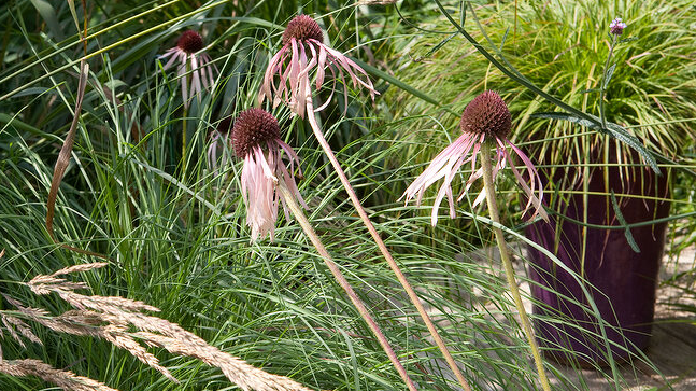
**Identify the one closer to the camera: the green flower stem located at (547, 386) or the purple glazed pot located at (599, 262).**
The green flower stem

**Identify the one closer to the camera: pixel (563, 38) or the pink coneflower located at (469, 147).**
The pink coneflower located at (469, 147)

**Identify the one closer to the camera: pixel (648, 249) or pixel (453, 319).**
Pixel (453, 319)

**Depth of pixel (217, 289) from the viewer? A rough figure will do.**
1.6 meters

